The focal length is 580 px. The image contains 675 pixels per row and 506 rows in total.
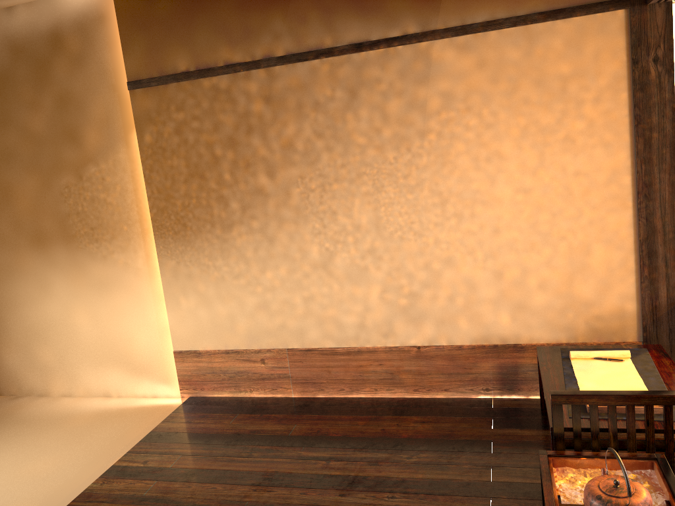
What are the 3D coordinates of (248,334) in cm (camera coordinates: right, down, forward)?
(-56, 62, 369)

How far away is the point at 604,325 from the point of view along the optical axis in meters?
3.11

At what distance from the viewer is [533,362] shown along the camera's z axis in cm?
324

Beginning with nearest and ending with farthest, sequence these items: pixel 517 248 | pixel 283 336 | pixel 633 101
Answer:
1. pixel 633 101
2. pixel 517 248
3. pixel 283 336

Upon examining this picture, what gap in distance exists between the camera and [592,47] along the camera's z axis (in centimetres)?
289

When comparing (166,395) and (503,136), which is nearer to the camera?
(503,136)

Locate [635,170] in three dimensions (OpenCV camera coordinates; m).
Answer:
(1.50, -0.33, 2.94)

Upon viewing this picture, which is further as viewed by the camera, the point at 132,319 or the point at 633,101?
the point at 132,319

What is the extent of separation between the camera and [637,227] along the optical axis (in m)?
2.98

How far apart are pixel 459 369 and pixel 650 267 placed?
3.76 ft

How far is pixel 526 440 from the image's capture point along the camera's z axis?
9.34ft

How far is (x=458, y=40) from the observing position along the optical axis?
9.99 feet

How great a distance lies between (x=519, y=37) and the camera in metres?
2.97

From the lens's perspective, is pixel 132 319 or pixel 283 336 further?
pixel 132 319

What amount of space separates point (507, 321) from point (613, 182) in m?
0.92

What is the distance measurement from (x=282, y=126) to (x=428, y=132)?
839 millimetres

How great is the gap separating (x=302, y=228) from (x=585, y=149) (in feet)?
5.24

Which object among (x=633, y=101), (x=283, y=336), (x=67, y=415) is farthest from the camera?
(x=67, y=415)

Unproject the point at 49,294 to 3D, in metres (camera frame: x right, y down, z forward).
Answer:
(-2.01, 0.41, 4.08)

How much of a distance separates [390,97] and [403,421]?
177cm

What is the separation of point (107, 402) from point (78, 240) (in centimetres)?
114

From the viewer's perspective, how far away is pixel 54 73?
376cm

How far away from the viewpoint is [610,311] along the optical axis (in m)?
3.09
